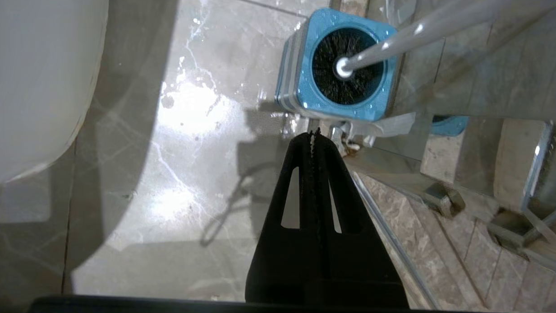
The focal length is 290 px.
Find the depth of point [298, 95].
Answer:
297 mm.
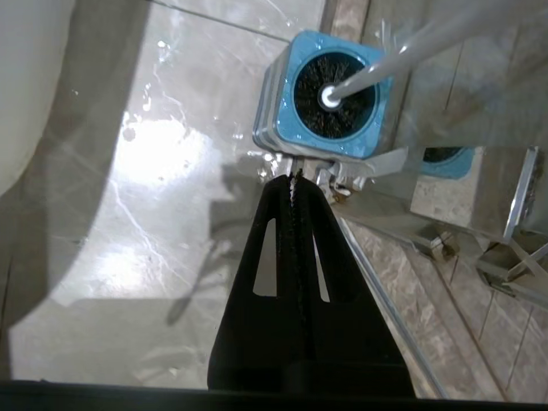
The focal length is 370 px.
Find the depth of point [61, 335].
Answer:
481 mm.
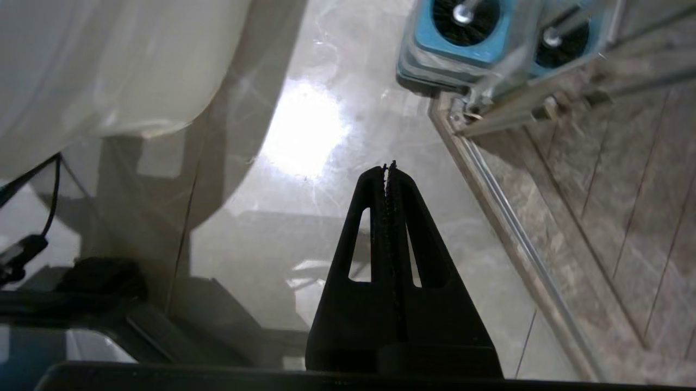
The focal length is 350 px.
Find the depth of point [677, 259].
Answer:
568 mm.
